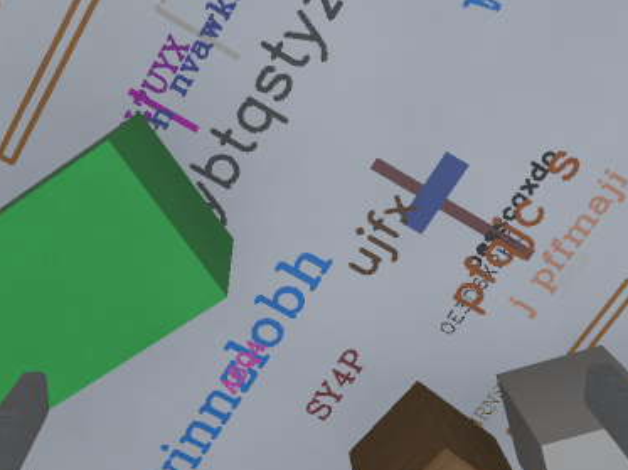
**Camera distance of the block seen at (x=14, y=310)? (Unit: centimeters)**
15.0

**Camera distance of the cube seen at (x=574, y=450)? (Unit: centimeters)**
18.1

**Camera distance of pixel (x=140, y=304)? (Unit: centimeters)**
15.2

